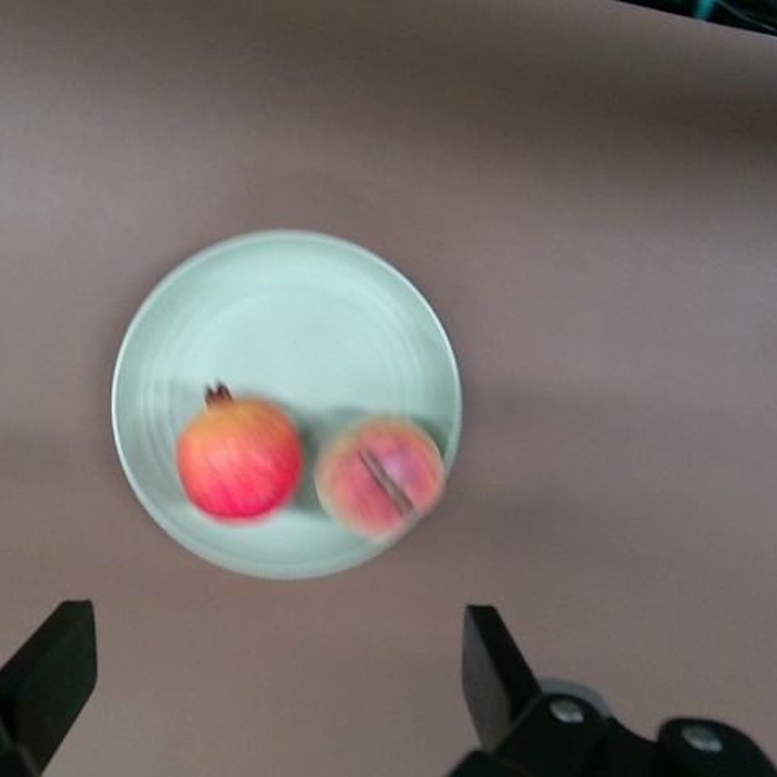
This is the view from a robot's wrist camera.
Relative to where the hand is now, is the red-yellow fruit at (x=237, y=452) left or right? Left, as far as I can tell.
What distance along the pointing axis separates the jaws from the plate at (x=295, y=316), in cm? Roughly 26.9cm.
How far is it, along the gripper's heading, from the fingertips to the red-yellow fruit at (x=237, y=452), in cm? I'd say 19.5cm.
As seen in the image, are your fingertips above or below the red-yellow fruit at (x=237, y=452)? The fingertips appear below the red-yellow fruit at (x=237, y=452) in the image.
